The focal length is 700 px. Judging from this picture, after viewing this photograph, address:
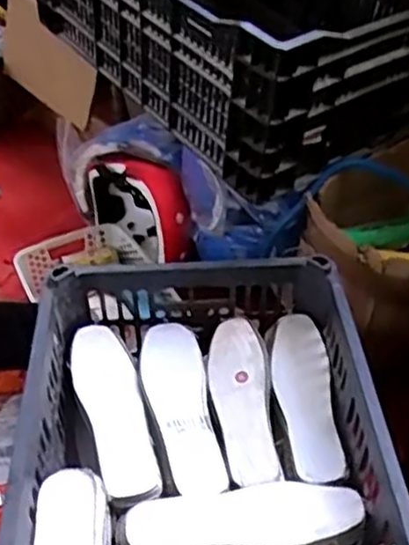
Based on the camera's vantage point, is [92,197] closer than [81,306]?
No

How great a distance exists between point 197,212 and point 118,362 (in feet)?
0.945

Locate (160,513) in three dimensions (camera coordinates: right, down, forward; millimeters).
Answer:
(-43, 235, 692)

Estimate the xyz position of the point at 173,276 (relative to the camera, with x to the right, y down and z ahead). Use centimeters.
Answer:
(-3.8, 0.5, 86.5)

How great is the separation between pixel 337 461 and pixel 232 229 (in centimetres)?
42.1

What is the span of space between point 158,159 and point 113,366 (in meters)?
0.420

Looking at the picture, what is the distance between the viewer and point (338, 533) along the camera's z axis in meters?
0.664

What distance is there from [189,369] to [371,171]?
0.424 metres

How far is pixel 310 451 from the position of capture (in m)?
0.752

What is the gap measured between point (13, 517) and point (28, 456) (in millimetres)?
71

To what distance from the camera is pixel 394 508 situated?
24.94 inches

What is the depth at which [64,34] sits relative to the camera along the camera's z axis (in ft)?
3.930

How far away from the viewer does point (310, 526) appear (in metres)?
0.668

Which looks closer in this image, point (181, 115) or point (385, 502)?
point (385, 502)

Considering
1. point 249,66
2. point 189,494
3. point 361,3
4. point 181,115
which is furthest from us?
point 361,3

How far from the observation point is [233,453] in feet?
2.491

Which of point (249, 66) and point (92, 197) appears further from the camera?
point (92, 197)

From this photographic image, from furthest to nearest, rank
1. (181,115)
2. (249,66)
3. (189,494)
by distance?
(181,115) → (249,66) → (189,494)

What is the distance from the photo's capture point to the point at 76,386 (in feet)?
2.741

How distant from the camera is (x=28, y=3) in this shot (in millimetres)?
1355

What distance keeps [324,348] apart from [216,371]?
13.5cm

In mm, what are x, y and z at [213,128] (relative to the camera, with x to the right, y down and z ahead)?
(12, -203, 992)

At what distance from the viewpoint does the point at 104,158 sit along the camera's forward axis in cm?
118.5
